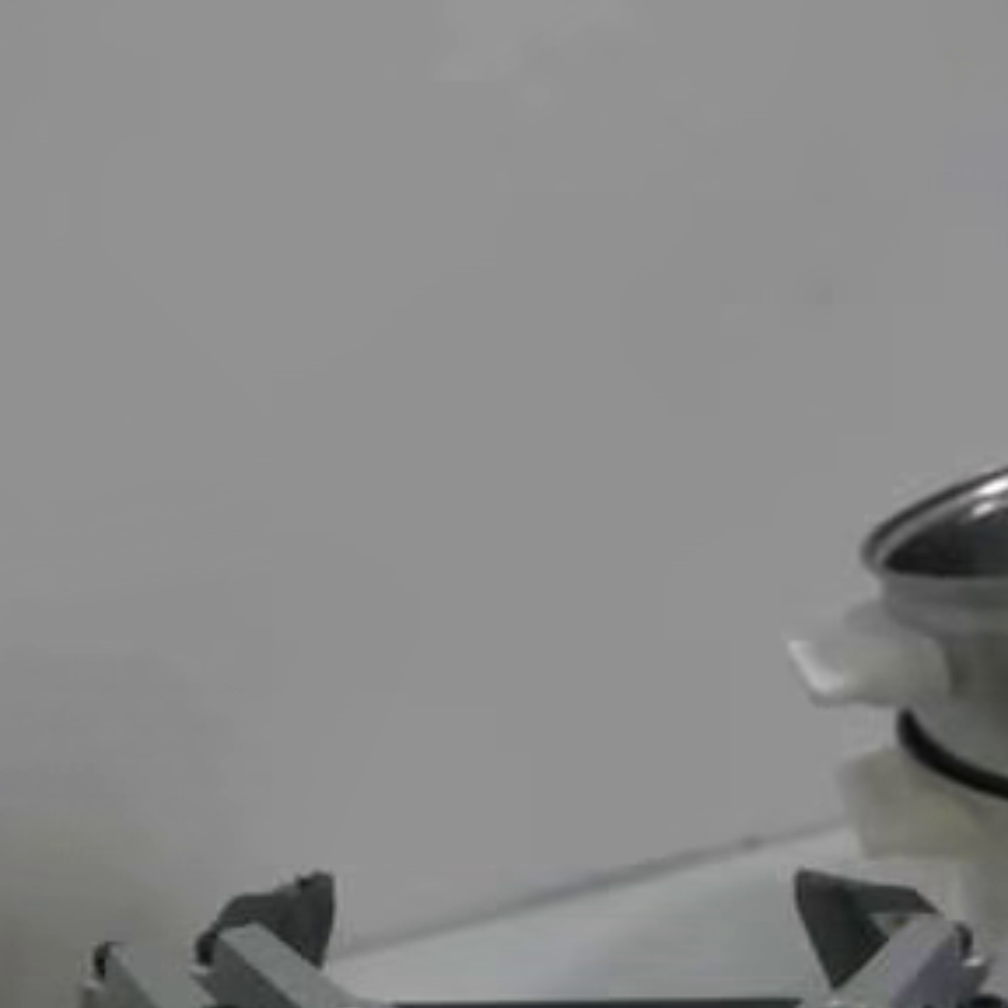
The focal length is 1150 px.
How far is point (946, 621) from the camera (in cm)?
36.0
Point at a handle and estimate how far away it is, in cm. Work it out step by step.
Location: (866, 663)
Endpoints: (802, 682), (932, 639)
Apparent span = sqrt((932 - 802)**2 + (682 - 639)**2) = 137 px
True span ~ 4.5 cm
Depth = focal length * true span / apparent span = 1150 * 4.5 / 137 = 37.8 cm
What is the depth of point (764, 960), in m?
0.610
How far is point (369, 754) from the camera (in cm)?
75.6
